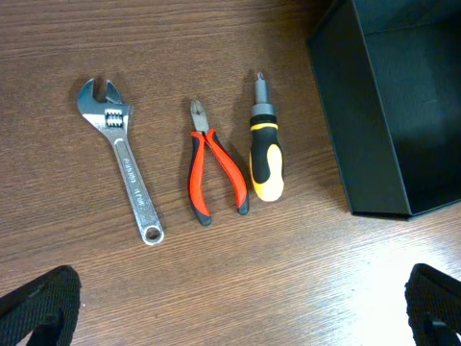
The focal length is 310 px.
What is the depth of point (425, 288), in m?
0.085
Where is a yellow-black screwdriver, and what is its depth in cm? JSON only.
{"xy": [265, 157], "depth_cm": 26.8}
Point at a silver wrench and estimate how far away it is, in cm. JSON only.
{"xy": [108, 114], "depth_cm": 26.1}
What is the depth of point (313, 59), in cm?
31.2
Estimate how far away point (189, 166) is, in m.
0.282
